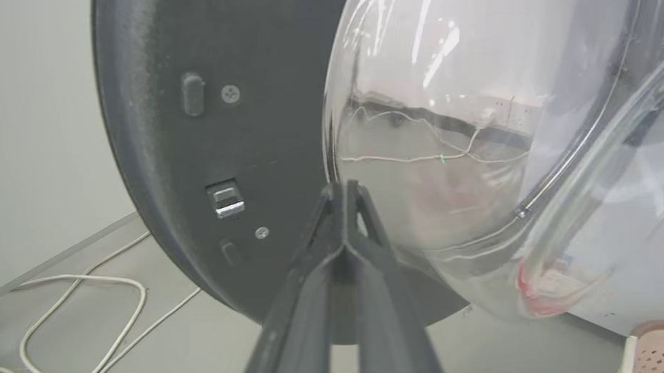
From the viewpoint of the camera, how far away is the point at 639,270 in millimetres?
467

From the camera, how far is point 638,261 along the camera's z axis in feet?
1.514

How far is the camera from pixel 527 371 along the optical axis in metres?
0.558

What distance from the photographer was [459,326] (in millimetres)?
635

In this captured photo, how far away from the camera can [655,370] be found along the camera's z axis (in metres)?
0.446

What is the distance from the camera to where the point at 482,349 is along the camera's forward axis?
0.597 metres

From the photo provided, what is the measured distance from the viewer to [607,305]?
20.74 inches

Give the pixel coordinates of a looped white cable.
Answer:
(81, 324)

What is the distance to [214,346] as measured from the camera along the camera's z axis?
62.7cm
